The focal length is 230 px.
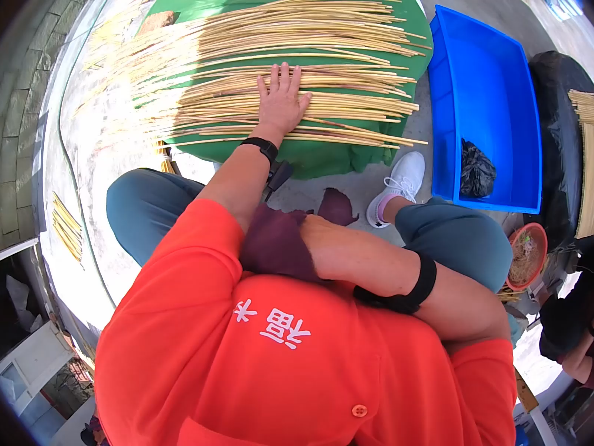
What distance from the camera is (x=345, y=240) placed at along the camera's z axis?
206 millimetres

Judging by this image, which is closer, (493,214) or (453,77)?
(453,77)

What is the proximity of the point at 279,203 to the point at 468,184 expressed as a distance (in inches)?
23.58

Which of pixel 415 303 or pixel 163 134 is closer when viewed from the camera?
pixel 415 303

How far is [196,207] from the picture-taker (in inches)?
9.79

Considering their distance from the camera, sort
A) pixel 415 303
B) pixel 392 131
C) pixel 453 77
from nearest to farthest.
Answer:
1. pixel 415 303
2. pixel 453 77
3. pixel 392 131

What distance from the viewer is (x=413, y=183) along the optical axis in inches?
23.45

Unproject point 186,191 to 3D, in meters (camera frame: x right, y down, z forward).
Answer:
(-0.196, -0.055, 0.369)

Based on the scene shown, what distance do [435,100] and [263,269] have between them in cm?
71.0

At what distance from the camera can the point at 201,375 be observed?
0.381ft

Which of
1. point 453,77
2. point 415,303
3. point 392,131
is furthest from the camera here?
point 392,131

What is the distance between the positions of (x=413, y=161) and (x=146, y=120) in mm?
763

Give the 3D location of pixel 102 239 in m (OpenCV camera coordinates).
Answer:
(-1.025, 0.089, 0.870)

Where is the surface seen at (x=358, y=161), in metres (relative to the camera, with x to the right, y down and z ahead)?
(0.178, -0.181, 0.635)

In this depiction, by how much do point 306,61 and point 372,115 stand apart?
18.6cm

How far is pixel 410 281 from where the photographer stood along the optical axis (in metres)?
0.19

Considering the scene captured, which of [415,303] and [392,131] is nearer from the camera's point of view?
[415,303]

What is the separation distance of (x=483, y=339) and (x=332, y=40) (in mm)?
607

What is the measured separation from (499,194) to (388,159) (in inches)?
17.75

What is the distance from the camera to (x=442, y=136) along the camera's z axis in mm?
548

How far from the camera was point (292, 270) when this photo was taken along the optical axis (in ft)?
0.73

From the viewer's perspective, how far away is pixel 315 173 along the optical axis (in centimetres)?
65.5

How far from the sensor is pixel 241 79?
0.42m
